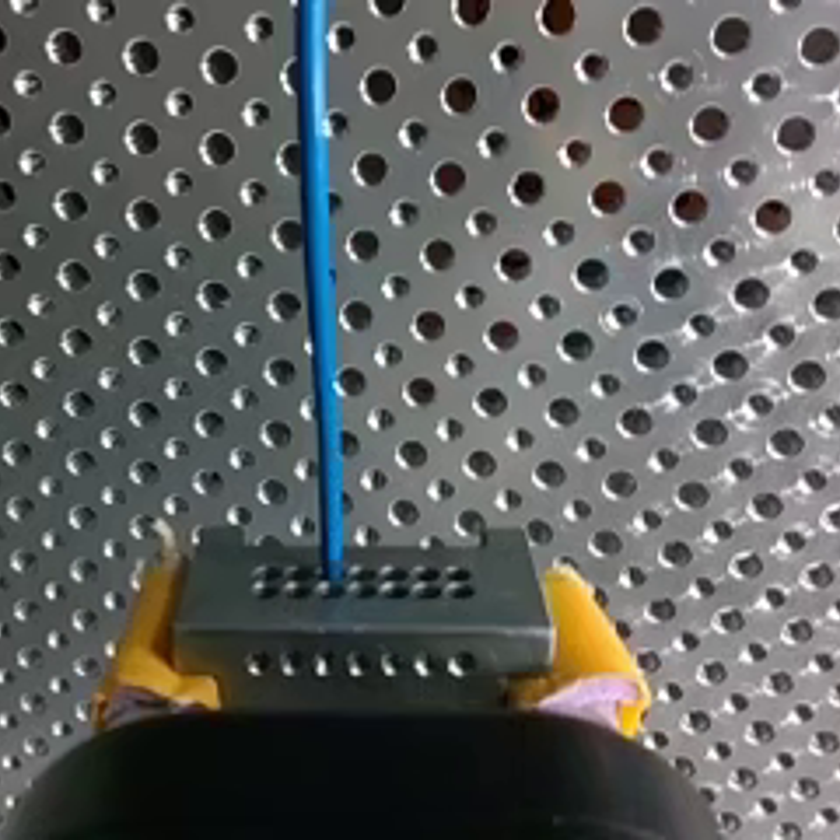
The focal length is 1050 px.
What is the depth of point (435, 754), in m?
0.078
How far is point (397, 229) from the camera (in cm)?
27.6
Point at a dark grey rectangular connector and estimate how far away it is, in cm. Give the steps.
Location: (407, 638)
Endpoints: (176, 619), (547, 619)
Size in the image = 547 - 176 = 371 px
True size ≈ 4.1 cm
Distance from the camera = focal length × true size / size in the image = 1050 × 4.1 / 371 = 11.6 cm
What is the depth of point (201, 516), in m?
0.327
